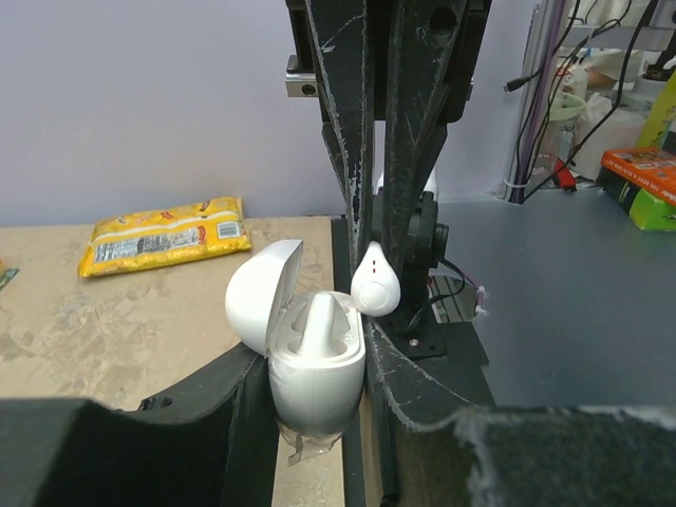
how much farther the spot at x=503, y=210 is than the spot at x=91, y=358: 25.4 cm.
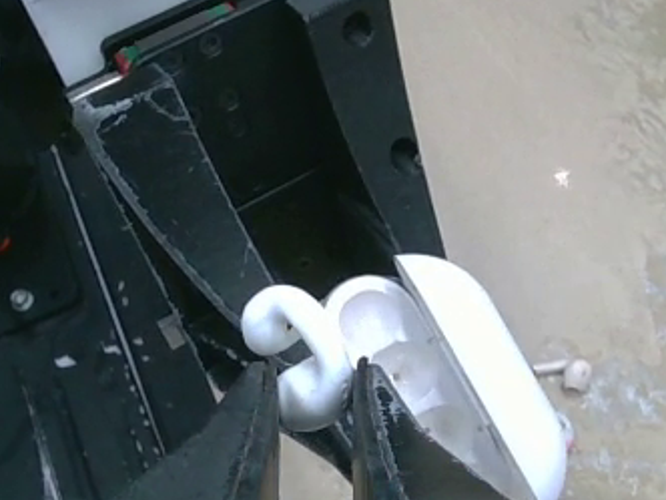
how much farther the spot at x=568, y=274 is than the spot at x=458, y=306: 29.3 cm.
